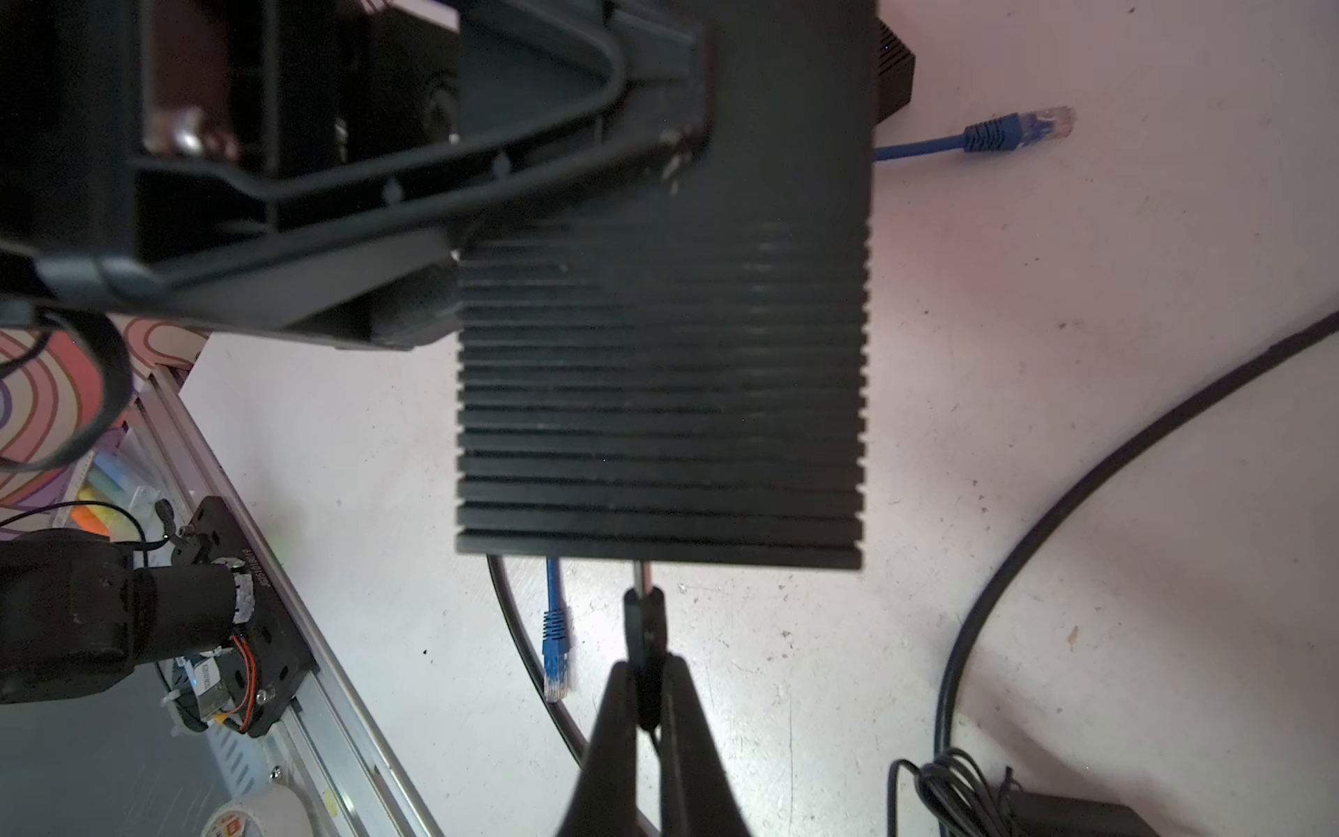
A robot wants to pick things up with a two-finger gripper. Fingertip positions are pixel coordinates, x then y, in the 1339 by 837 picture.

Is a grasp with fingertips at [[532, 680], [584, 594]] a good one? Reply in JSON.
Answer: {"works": false, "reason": "slips"}

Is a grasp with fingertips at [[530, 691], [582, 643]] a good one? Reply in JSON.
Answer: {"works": false, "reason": "slips"}

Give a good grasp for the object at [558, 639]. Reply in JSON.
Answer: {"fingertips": [[515, 650], [600, 657]]}

